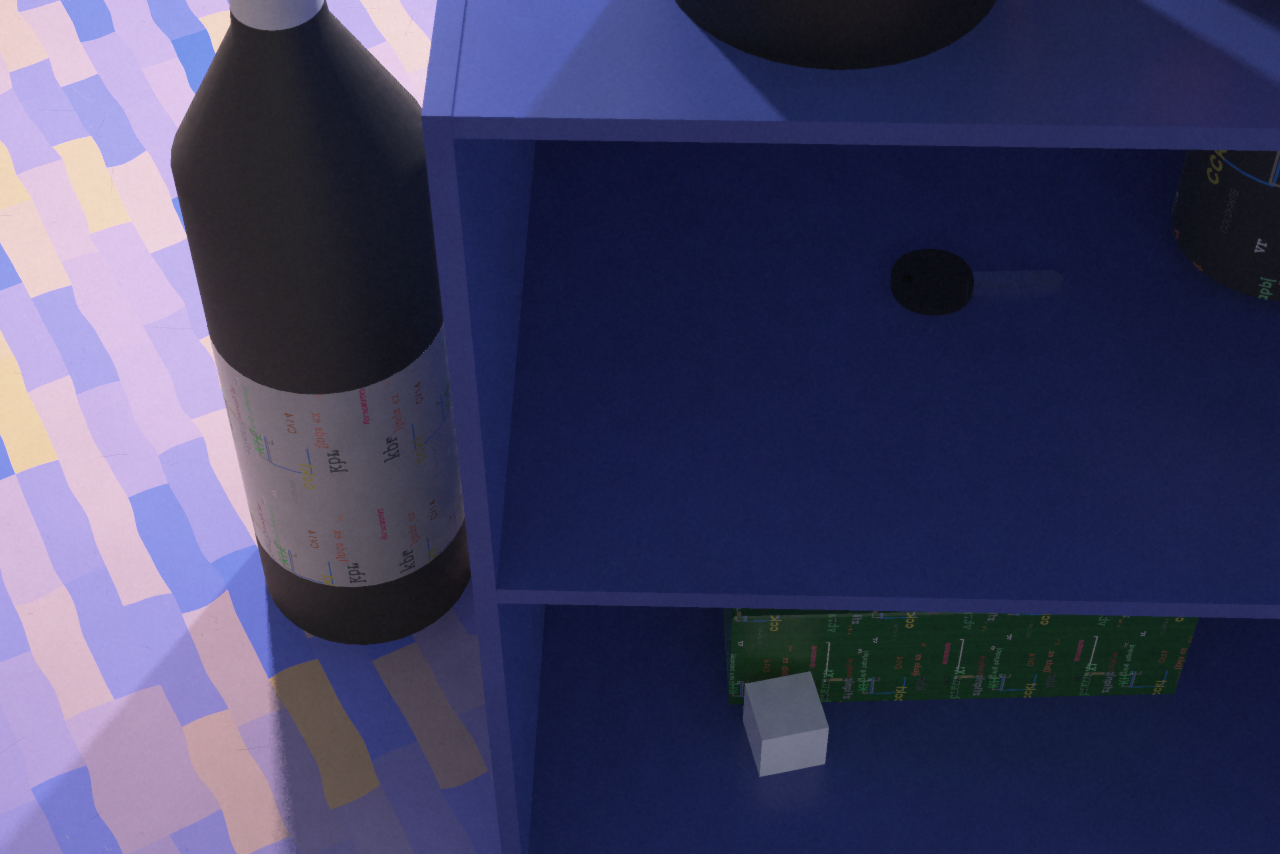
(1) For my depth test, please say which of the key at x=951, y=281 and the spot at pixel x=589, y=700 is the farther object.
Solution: The spot at pixel x=589, y=700 is farther.
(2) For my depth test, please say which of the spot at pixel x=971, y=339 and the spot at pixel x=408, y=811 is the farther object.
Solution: The spot at pixel x=408, y=811 is farther.
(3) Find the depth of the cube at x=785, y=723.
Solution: Close to 0.835 m.
